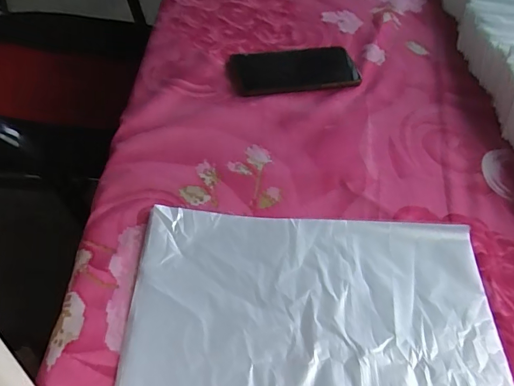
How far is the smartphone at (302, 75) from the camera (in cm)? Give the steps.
Edge pixels: (227, 76), (356, 66)
Physical size parallel to the image plane: about 17.0 cm
Size in the image = sqrt((356 - 227)^2 + (76 - 66)^2) = 129 px
Focal length: about 410 px
Distance = focal length * physical size / size in the image = 410 * 17.0 / 129 = 54.0 cm
